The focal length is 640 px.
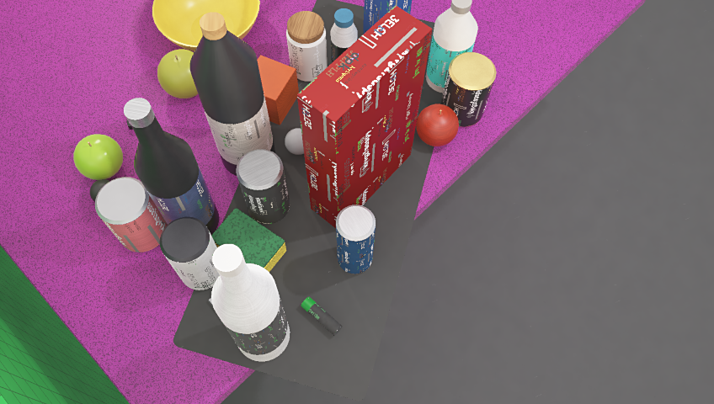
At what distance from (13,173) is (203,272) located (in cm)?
39.6

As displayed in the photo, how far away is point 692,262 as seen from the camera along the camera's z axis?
71.06 inches

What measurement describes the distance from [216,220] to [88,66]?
39.7cm

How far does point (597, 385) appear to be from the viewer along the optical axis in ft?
5.408

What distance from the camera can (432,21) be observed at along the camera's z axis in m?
1.174

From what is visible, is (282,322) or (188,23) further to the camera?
(188,23)

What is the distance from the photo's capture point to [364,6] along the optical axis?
42.62 inches

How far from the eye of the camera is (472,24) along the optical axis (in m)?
0.982

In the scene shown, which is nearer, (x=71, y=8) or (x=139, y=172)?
(x=139, y=172)

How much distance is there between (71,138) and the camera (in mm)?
1052

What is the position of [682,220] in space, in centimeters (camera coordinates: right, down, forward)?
(95.4, 5.6, 186.2)

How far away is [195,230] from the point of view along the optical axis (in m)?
0.847

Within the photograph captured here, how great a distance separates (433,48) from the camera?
3.380 feet

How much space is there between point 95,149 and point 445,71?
22.33 inches

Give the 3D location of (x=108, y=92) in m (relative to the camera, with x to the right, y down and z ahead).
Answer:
(-0.429, -0.189, 1.094)

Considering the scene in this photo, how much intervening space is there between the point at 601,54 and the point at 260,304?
5.917ft

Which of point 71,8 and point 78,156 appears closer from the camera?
point 78,156
